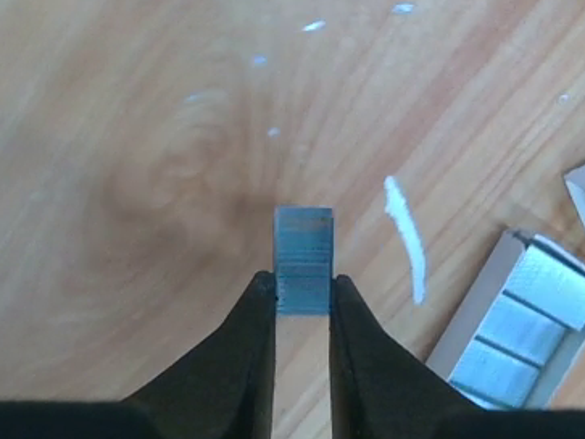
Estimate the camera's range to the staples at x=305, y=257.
It's about 0.145 m away.

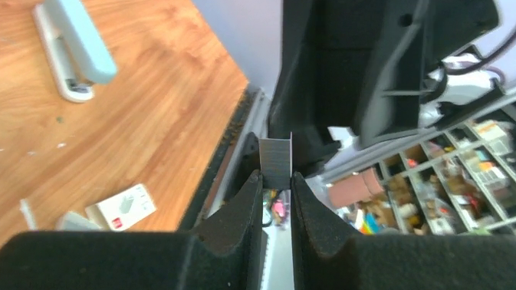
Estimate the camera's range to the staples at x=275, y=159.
It's about 0.138 m away.

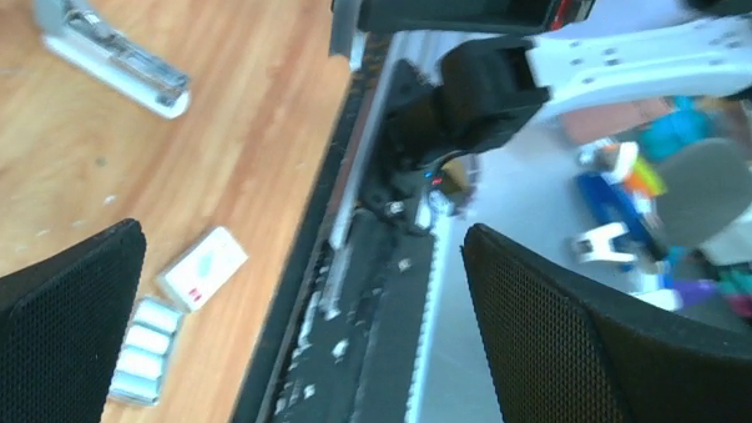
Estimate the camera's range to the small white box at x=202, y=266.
It's about 0.355 m away.

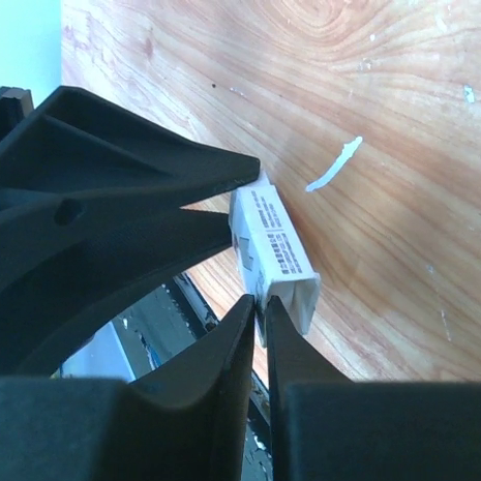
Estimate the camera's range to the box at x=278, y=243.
It's about 0.157 m away.

